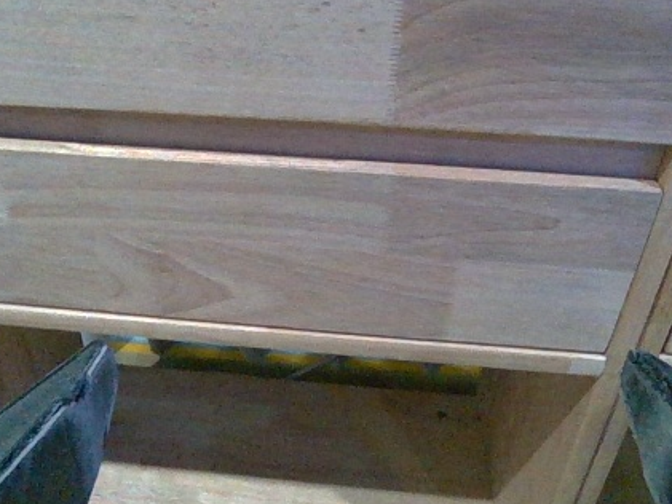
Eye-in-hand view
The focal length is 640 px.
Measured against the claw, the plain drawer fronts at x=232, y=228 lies left.
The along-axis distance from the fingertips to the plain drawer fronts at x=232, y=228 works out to 29 cm.
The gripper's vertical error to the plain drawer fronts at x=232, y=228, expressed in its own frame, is 14 cm down.
